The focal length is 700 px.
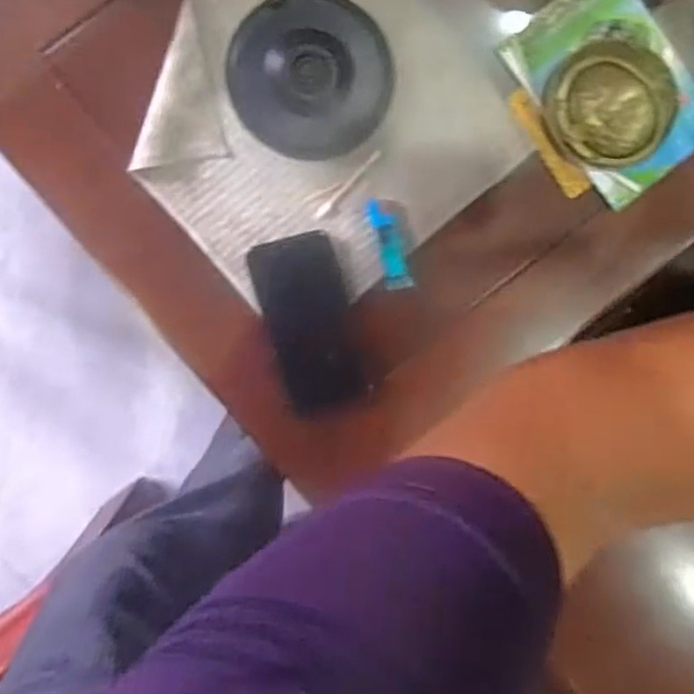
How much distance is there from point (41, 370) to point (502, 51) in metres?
1.003

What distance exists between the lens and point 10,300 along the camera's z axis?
48.90 inches

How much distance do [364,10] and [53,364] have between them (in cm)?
92.5

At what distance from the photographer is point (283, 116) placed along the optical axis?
0.573 metres

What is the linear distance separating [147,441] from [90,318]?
0.754ft

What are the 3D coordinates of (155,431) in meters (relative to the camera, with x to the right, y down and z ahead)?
(-0.307, 0.123, 1.298)

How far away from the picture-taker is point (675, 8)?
52.5 cm

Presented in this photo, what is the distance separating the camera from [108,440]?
131.4cm

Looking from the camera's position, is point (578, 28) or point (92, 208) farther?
point (92, 208)

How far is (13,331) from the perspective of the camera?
126.0cm

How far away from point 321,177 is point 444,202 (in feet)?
0.356

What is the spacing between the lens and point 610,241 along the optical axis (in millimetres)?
672

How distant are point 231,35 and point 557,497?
1.597ft

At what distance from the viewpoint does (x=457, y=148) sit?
569 millimetres

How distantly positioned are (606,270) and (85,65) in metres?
0.515

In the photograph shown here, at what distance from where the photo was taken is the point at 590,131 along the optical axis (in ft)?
1.656

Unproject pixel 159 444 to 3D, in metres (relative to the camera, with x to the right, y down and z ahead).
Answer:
(-0.300, 0.144, 1.299)

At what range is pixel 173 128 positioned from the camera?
58.4 cm

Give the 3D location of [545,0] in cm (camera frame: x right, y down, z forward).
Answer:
(17.2, -30.0, 53.8)
